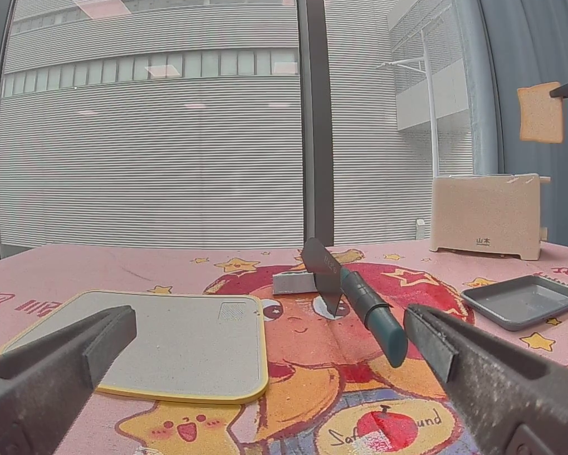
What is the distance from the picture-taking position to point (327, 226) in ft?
3.19

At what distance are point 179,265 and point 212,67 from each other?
80.9cm

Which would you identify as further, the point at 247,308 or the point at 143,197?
the point at 143,197

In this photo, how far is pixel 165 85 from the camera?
0.97m

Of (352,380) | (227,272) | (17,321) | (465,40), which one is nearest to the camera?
(352,380)

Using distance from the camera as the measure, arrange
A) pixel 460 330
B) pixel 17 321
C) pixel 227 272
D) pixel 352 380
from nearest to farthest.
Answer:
1. pixel 460 330
2. pixel 352 380
3. pixel 17 321
4. pixel 227 272

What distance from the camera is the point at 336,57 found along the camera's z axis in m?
0.98

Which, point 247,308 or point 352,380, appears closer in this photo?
point 352,380

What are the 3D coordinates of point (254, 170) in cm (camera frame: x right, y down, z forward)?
(-11.0, -21.1, 107.0)

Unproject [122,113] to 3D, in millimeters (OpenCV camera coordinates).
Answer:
(-635, -429, 979)

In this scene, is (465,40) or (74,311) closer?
(74,311)

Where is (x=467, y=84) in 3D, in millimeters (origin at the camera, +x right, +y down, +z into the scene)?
(707, -502, 913)

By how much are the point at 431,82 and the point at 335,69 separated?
1.355ft

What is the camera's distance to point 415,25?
977 mm

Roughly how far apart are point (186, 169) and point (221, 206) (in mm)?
194

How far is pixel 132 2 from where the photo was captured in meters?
0.88

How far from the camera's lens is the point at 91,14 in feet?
2.86

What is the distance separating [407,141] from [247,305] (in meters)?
0.96

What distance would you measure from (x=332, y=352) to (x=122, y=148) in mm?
1075

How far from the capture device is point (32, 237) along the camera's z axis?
3.424 ft

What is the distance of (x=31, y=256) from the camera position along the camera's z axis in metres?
0.51

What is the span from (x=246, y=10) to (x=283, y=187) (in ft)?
2.38

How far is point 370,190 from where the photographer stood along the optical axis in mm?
1085
